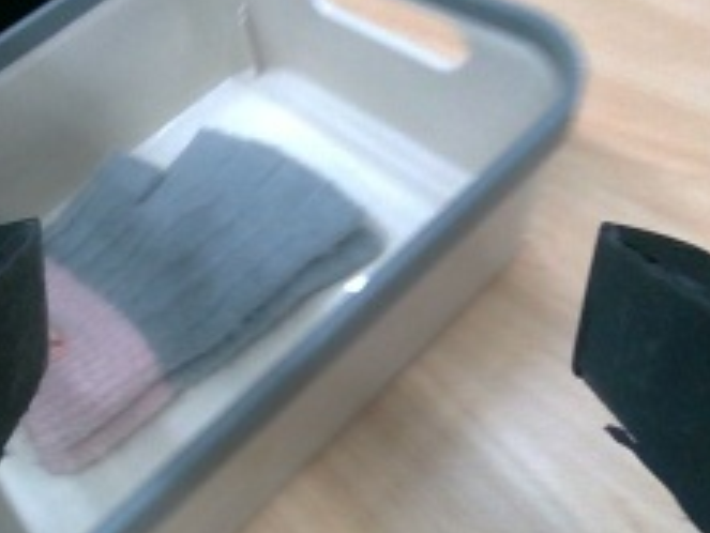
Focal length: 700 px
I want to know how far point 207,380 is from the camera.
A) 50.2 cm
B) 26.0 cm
B) 26.0 cm
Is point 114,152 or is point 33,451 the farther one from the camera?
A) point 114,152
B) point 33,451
A) point 114,152
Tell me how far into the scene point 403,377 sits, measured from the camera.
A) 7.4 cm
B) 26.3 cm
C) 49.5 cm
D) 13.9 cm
B) 26.3 cm
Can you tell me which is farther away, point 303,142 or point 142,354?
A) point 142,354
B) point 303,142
B) point 303,142
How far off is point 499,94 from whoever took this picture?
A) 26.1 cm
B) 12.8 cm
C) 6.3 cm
A) 26.1 cm
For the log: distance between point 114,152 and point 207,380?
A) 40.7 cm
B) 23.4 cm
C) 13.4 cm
C) 13.4 cm
